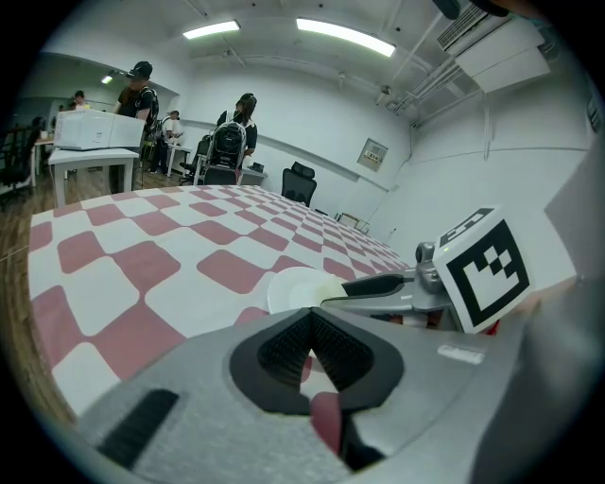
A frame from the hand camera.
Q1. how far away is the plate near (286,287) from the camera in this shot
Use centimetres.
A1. about 19.1 centimetres

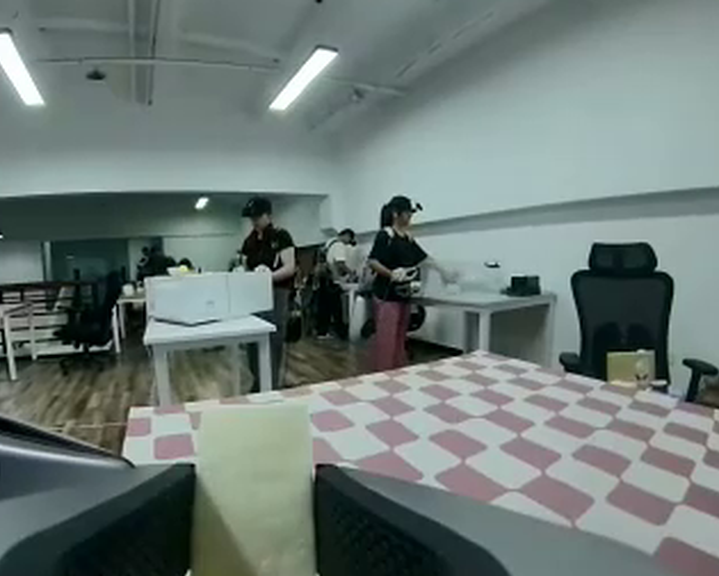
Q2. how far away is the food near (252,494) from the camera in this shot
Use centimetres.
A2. about 9.5 centimetres

